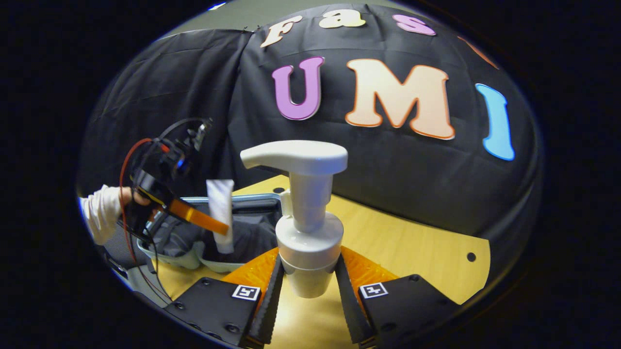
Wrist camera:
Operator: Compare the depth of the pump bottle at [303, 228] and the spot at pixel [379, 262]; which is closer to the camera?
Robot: Pretty sure it's the pump bottle at [303, 228].
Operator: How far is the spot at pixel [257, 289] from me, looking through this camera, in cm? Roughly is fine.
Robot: The camera is 6 cm from the spot at pixel [257, 289].
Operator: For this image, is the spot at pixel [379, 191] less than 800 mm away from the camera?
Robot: yes
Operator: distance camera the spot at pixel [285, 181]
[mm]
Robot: Looks like 759 mm.
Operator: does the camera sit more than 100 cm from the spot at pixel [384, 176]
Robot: no
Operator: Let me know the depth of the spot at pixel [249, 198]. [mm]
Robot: Approximately 484 mm.
